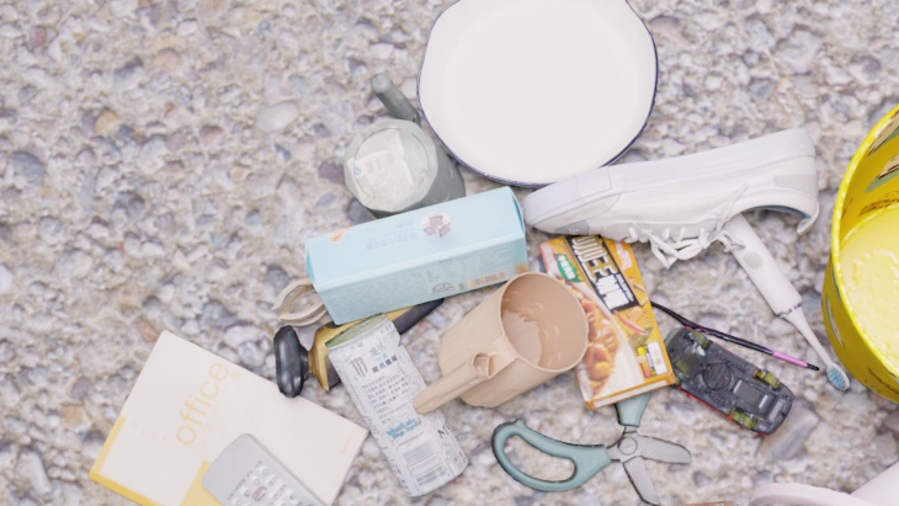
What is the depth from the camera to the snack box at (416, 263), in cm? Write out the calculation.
Edges: (312, 285), (525, 229)
Physical span across the view ≈ 17.9 cm
Span in the image = √((525 − 312)² + (285 − 229)²) = 220 px
Focal length ≈ 1130 px
Depth = focal length × physical span ÷ span in the image = 1130 × 17.9 ÷ 220 = 91.9 cm
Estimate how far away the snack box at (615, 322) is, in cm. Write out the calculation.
Edges: (583, 235), (632, 397)
Physical span across the view ≈ 14.1 cm
Span in the image = √((632 − 583)² + (397 − 235)²) = 169 px
Depth = focal length × physical span ÷ span in the image = 1130 × 14.1 ÷ 169 = 94.3 cm
